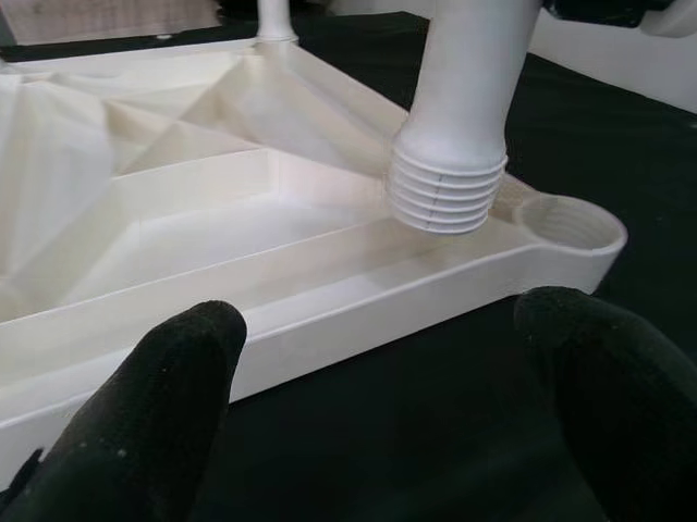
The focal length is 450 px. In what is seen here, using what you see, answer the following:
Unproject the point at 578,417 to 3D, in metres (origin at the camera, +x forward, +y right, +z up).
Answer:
(0.077, 0.039, -0.027)

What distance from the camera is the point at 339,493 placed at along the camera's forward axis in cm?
16.4

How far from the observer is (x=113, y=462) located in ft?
0.183

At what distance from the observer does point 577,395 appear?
0.253 ft

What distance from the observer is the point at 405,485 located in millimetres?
167

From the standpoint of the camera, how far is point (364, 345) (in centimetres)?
20.2

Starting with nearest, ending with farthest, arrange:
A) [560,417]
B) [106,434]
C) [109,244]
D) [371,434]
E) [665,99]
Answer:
[106,434] < [560,417] < [371,434] < [109,244] < [665,99]

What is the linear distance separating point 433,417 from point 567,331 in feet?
0.386

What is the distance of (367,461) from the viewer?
0.565 feet

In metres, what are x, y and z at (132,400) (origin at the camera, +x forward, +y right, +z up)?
(0.062, -0.030, -0.020)

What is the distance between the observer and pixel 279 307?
0.715ft

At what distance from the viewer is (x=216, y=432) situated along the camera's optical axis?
0.268ft

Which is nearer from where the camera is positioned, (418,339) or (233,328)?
(233,328)

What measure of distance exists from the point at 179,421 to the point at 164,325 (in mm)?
19

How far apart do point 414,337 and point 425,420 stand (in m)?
0.042

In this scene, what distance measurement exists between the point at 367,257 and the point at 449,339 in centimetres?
5.9

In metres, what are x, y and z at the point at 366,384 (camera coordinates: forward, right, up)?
(0.196, 0.007, -0.055)

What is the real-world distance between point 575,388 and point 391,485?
111mm

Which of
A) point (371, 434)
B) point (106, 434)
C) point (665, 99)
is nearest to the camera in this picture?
point (106, 434)

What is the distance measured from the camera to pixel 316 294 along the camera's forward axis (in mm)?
227

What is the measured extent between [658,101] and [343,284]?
50.0cm

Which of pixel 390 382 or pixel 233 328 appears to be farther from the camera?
pixel 390 382

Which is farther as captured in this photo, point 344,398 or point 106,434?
point 344,398
